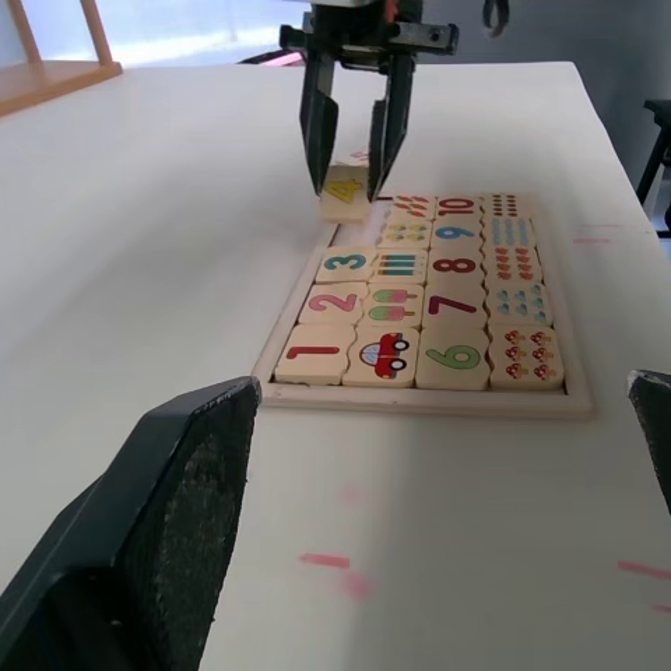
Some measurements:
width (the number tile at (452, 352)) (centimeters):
2.7
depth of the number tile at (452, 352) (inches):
8.9
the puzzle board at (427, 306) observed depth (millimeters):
252
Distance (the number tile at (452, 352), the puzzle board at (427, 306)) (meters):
0.034
